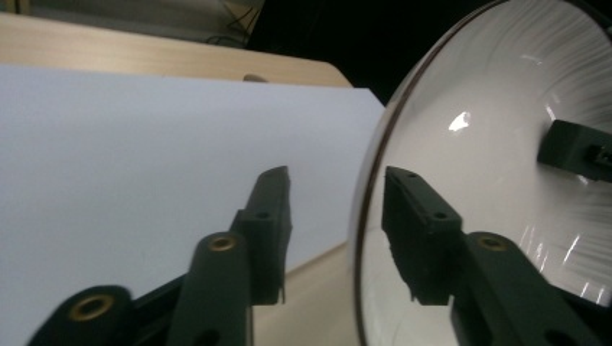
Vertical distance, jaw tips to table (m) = 0.142
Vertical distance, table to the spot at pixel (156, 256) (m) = 0.000
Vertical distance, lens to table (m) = 0.208
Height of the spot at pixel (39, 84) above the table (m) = 0.016
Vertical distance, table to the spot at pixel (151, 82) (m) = 0.016
